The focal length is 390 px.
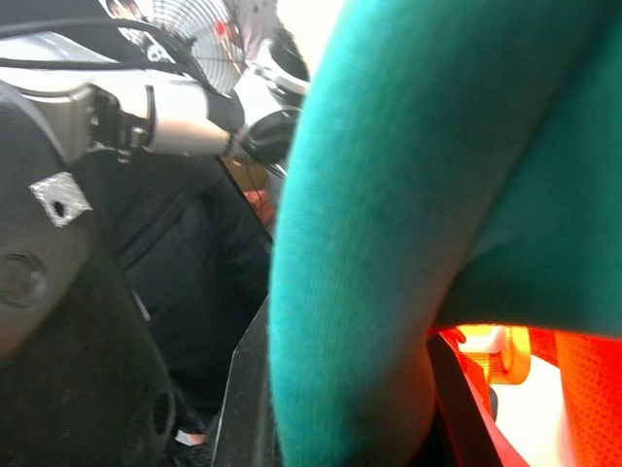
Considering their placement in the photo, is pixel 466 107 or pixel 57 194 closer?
pixel 466 107

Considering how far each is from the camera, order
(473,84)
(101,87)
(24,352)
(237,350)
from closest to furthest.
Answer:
(473,84) < (237,350) < (24,352) < (101,87)

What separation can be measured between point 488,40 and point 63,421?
0.708 ft

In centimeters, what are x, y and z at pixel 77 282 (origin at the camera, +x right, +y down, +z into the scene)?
(-11.3, 2.4, 18.8)

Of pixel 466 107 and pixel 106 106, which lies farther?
pixel 106 106

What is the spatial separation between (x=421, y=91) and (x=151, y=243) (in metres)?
0.51

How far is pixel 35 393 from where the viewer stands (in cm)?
16.2

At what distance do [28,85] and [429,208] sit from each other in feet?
0.82

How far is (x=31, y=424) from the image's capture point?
160 millimetres

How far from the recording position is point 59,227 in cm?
18.4

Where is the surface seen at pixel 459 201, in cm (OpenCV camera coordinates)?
(1.8, -0.4, 4.5)

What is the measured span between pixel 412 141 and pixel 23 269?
0.594ft

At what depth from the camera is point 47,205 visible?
0.18m

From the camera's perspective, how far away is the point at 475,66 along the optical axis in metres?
0.04

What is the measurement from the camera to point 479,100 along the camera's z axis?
1.59 inches

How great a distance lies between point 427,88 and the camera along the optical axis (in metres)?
0.04

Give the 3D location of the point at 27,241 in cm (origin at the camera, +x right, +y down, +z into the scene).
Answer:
(-12.2, 0.4, 16.7)

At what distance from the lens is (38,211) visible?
175 millimetres

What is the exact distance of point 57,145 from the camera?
8.67 inches

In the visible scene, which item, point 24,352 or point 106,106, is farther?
point 106,106

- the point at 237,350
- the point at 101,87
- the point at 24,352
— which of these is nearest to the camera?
the point at 237,350

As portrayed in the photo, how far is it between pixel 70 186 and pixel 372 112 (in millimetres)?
205

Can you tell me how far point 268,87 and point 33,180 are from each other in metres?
0.21
